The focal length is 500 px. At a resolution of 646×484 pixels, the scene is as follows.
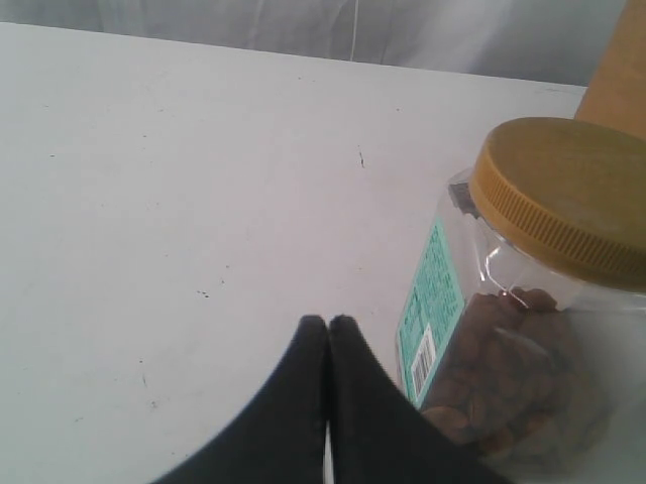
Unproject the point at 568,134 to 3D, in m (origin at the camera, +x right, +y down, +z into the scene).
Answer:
(0.107, -0.037, 0.216)

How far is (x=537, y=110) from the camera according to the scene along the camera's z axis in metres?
0.643

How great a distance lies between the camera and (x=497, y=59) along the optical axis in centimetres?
75.2

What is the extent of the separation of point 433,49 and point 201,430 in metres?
0.656

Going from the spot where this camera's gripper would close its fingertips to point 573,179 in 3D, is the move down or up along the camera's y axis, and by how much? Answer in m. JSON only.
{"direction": "up", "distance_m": 0.047}

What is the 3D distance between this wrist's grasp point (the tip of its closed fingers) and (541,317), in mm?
99

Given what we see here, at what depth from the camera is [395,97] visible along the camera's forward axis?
24.26 inches

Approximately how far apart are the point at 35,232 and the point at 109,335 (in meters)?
0.112

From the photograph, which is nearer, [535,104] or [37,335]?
[37,335]

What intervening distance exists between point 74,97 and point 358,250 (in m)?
0.342

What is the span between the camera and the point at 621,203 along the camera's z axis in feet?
0.581

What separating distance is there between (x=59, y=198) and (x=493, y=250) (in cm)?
32.9

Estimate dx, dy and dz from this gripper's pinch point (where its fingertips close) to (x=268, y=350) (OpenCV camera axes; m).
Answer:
(-0.033, 0.046, 0.177)

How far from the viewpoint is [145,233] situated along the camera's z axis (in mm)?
362

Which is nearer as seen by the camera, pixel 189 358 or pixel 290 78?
pixel 189 358

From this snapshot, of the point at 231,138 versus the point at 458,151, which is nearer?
the point at 231,138

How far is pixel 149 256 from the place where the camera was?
1.131ft

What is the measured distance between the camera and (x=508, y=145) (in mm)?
201

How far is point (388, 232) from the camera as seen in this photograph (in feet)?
1.316

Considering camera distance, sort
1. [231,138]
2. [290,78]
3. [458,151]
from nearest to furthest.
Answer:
[231,138] < [458,151] < [290,78]

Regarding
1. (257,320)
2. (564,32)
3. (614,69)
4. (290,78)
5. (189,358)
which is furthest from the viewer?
(564,32)

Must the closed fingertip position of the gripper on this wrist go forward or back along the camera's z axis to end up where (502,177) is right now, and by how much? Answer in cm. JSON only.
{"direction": "forward", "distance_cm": 6.2}

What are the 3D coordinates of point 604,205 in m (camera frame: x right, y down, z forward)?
(0.098, -0.005, 0.174)

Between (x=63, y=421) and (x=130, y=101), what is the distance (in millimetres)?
357

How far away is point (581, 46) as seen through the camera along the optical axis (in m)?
0.737

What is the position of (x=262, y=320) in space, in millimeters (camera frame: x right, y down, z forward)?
(-37, 64, 314)

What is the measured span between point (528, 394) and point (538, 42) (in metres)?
0.668
